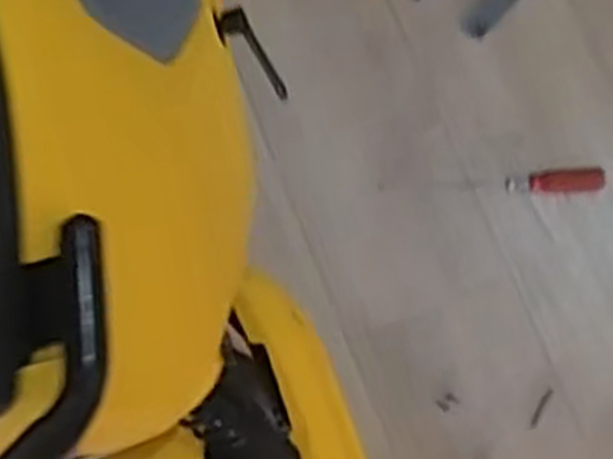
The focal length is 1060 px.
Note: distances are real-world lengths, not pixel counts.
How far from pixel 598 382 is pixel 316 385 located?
1.352ft

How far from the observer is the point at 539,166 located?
1.213 meters

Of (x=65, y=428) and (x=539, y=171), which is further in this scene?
(x=539, y=171)

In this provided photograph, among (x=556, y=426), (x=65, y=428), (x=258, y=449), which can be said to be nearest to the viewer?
(x=65, y=428)

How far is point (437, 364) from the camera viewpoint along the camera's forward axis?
119.4 centimetres

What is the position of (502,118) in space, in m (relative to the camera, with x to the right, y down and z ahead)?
(0.229, -0.130, 1.223)

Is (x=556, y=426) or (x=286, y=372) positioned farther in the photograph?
(x=556, y=426)

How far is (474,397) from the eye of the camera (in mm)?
1189

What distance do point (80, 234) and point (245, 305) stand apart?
34.9cm

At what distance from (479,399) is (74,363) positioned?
0.703 m

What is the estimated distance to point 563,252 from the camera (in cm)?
119.4

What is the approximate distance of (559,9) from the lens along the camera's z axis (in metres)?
1.225

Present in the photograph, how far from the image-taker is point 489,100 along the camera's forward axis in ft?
4.024

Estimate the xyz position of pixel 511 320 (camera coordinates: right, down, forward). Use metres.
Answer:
(0.232, 0.103, 1.194)

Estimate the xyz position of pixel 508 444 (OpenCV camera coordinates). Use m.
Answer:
(0.225, 0.240, 1.185)

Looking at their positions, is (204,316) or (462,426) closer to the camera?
(204,316)

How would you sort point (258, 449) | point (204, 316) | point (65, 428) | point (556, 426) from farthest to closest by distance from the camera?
point (556, 426) → point (258, 449) → point (204, 316) → point (65, 428)

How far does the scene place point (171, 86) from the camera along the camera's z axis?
32.35 inches

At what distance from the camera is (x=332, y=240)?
120.8 cm

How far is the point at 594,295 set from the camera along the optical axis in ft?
3.903

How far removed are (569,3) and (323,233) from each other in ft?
1.306

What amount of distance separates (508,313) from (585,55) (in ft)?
1.035

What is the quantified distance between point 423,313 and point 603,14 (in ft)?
1.347
